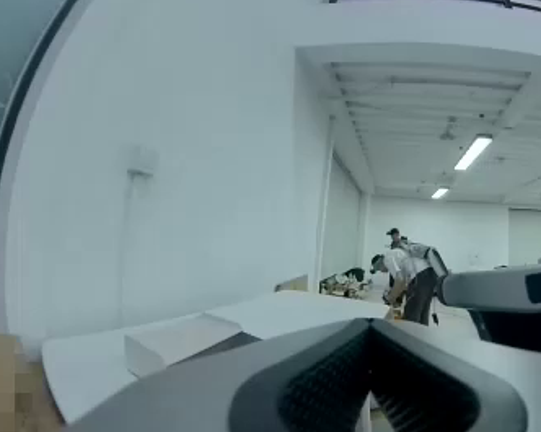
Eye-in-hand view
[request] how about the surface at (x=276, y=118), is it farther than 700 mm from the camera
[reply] Yes.
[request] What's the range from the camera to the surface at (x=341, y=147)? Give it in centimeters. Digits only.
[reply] 338.1
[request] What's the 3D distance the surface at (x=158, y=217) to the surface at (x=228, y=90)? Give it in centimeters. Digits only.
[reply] 63.8
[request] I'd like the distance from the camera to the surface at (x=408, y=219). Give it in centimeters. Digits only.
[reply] 504.7
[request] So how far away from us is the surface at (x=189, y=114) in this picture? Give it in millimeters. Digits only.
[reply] 942
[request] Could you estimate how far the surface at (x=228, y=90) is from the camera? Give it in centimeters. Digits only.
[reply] 110.9
